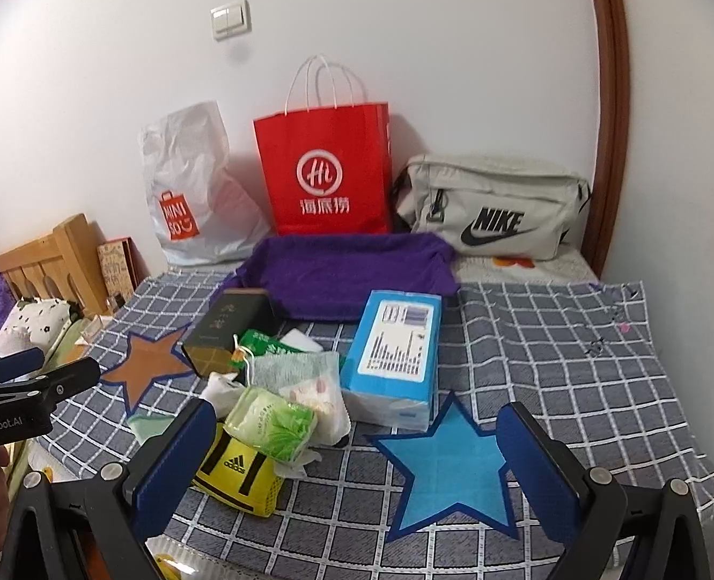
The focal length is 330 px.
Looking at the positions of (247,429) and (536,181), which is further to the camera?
(536,181)

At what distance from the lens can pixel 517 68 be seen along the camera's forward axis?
0.505m

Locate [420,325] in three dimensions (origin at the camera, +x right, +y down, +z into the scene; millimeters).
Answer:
(69, 39, 356)

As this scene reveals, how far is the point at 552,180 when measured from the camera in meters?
0.515

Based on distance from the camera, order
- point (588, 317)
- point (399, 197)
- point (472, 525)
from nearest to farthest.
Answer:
point (472, 525) → point (588, 317) → point (399, 197)

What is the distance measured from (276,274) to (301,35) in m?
0.501

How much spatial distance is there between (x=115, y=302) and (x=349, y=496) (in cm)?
88.9

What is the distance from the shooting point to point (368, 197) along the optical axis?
58.7cm

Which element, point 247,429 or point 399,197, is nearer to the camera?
point 247,429

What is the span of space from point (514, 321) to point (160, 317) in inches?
22.93

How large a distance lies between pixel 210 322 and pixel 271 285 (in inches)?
7.11

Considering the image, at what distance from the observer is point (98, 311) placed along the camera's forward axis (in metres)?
0.884

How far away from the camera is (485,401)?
325 mm

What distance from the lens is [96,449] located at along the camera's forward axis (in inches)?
11.02

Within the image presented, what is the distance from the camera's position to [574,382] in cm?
32.3

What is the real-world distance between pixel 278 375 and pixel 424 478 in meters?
0.175

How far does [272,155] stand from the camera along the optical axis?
0.569 meters

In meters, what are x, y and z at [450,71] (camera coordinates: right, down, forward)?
(0.186, -0.439, 0.537)

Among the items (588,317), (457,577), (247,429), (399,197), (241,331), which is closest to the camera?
(457,577)

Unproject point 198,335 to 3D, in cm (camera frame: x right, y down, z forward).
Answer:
(-19.3, 5.3, 36.8)

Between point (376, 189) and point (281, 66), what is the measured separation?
0.346 meters

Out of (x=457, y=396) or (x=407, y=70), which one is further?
(x=407, y=70)

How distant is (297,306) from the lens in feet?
1.495
